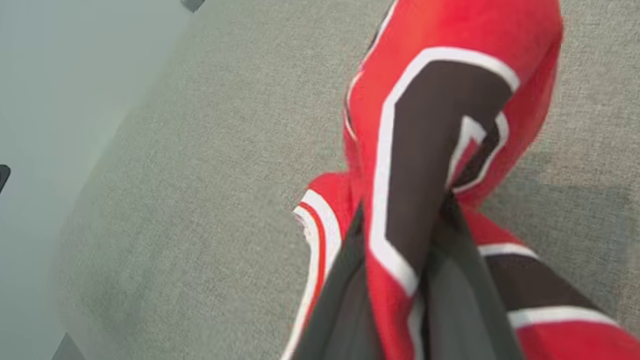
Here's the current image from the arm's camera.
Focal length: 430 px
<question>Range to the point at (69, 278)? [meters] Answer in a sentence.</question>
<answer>The point at (69, 278) sits 0.488 meters from the camera.</answer>
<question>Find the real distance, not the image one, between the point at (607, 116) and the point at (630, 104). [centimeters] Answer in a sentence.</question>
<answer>The point at (607, 116) and the point at (630, 104) are 1.3 centimeters apart.</answer>
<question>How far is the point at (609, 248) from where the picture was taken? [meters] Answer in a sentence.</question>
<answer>The point at (609, 248) sits 0.181 meters from the camera.</answer>
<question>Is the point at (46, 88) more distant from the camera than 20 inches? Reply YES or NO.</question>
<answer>YES.</answer>
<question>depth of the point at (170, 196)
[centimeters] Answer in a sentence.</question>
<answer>The estimated depth of the point at (170, 196) from the camera is 42.6 centimeters.</answer>
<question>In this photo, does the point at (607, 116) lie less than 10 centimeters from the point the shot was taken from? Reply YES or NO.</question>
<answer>NO.</answer>
